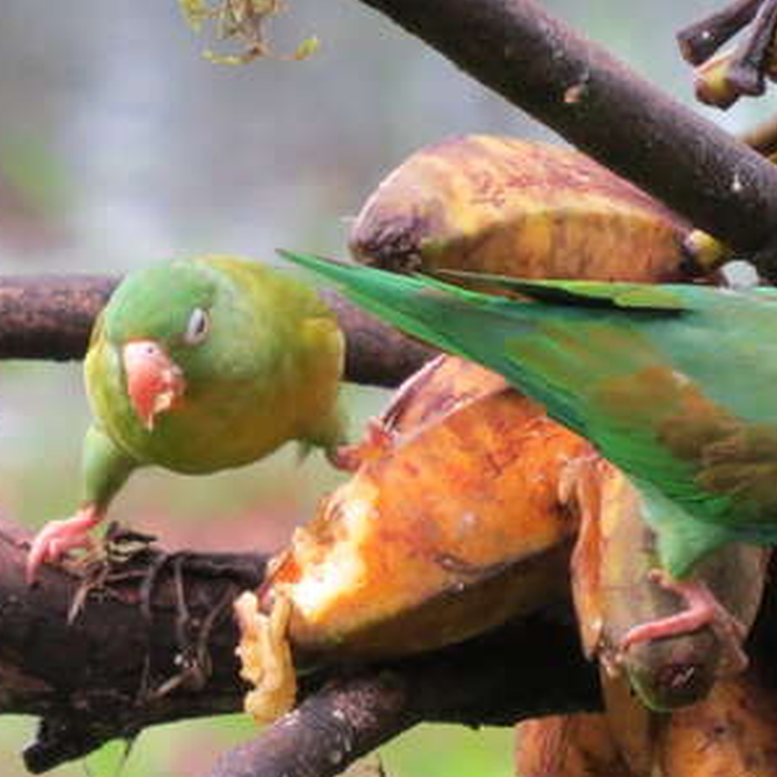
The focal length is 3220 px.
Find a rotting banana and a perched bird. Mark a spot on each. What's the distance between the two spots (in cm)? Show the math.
Rotting banana: at (519, 215), depth ≈ 70.1 cm
Perched bird: at (741, 412), depth ≈ 69.7 cm
Difference in the image plane ≈ 6.4 cm
Depth difference = 70.1 - 69.7 = 0.4 cm
Distance = √(difference in the image plane² + depth difference²) = √(6.4² + 0.4²) = 6.4 cm
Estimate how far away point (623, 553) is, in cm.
66.1
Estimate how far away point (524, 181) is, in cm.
71.0
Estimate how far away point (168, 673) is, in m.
0.72
